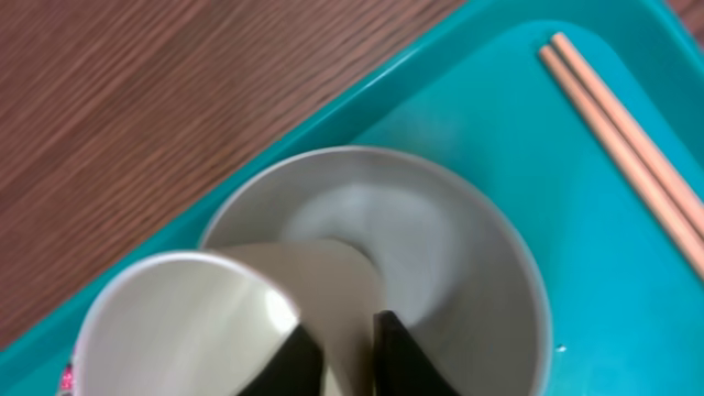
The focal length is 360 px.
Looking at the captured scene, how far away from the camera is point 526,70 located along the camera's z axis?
14.6cm

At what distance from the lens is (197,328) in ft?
0.373

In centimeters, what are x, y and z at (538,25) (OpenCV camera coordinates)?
(7.5, -7.0, 14.4)

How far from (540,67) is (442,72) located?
0.039 m

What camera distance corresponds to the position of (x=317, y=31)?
16.0 centimetres

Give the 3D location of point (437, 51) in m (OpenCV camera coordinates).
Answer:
(0.033, -0.059, 0.142)

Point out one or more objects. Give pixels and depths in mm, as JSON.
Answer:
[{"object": "cup", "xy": [180, 323], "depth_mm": 110}, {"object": "bowl", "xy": [462, 253], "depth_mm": 150}]

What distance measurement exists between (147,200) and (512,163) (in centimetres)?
17.3

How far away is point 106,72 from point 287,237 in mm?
125

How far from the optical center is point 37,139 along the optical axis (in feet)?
0.607

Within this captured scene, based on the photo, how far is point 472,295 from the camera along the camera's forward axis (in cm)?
15.1

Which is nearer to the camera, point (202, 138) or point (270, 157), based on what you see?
point (270, 157)

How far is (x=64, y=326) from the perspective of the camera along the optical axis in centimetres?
17.6

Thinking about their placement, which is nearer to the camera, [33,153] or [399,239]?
[399,239]

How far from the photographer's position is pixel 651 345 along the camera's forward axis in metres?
0.147

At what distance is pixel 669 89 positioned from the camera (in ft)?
0.441

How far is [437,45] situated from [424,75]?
0.013 m
